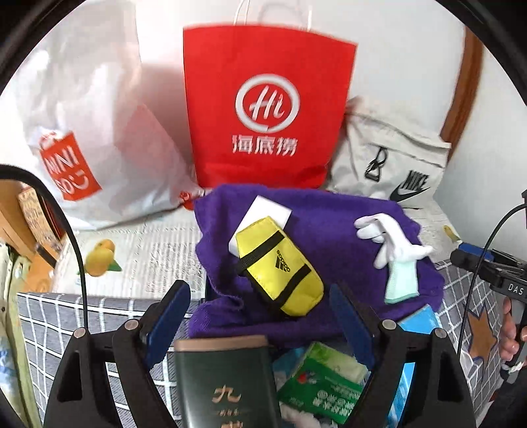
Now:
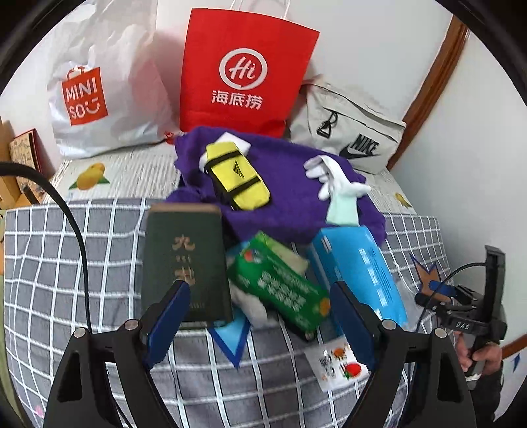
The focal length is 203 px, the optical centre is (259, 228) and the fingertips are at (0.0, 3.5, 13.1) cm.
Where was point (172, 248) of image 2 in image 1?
[212, 401]
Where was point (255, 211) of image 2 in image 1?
[307, 315]
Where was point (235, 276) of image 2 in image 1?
[287, 399]
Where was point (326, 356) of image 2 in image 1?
out of view
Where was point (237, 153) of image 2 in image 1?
[277, 237]
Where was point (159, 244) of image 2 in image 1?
[197, 396]
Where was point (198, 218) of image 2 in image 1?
[241, 356]
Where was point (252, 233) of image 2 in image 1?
[305, 342]
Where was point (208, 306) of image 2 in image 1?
out of view
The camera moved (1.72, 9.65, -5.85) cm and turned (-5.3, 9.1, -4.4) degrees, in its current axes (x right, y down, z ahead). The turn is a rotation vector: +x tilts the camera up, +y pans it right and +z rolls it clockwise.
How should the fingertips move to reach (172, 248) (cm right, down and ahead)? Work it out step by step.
In image 1: (212, 401)
Lens distortion: too large to triangulate
Depth ≈ 16.8 cm
Right of the camera ≈ -7.8 cm
Down from the camera ≈ 1.8 cm
From the fingertips = (right, down, depth) − fingertips = (-7.8, 1.8, 16.8) − (0.0, 3.5, 13.1) = (-7.8, -1.7, 3.7) cm
If I closed now, would that point be between the fingertips? no
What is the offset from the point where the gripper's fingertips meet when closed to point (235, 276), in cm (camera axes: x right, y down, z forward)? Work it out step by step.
In image 1: (287, 399)
Lens distortion: too large to triangulate
Depth ≈ 21.3 cm
Right of the camera ≈ -2.7 cm
Down from the camera ≈ 5.1 cm
From the fingertips = (right, down, depth) − fingertips = (-2.7, 5.1, 21.3) − (0.0, 3.5, 13.1) = (-2.7, 1.6, 8.2) cm
If I closed now, would that point be between the fingertips? no
